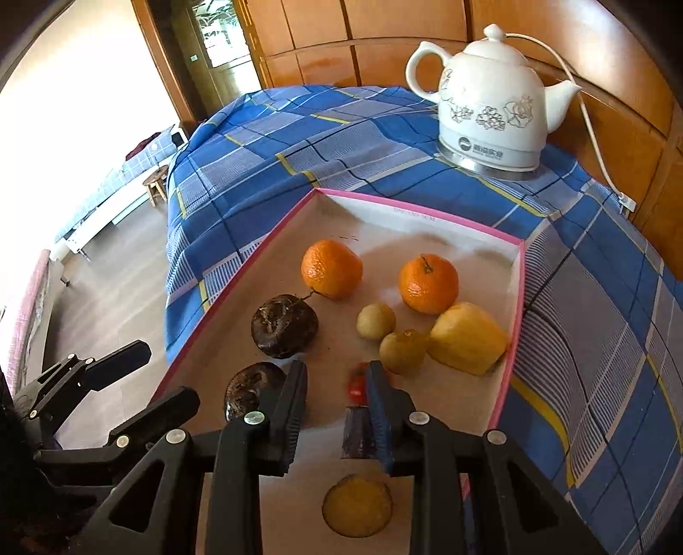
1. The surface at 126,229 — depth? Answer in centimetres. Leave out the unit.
155.8
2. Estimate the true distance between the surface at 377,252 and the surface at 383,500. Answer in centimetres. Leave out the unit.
17.5
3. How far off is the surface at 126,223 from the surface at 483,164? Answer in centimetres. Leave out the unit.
243.9
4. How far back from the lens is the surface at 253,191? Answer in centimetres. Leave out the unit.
30.6
